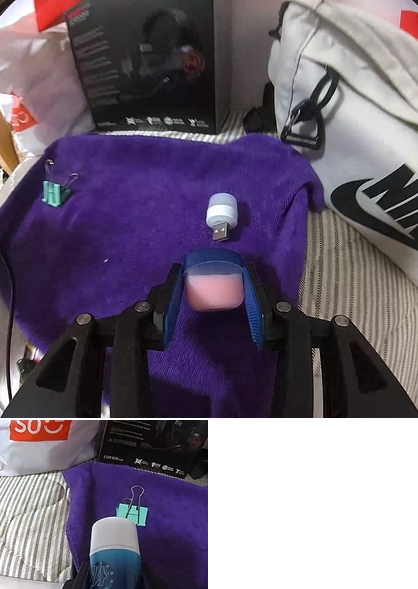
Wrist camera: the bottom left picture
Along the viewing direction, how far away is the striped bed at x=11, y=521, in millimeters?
It's roughly 203 millimeters from the lens.

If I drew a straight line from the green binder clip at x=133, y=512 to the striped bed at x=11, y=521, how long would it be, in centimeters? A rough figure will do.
That's roughly 17 centimeters.

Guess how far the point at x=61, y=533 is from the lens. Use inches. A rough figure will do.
The camera is 8 inches from the point at x=61, y=533.

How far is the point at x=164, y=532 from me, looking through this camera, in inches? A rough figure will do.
Roughly 9 inches.

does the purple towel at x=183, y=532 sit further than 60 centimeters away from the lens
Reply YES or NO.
NO

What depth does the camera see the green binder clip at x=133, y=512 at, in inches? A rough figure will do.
Maybe 9 inches.

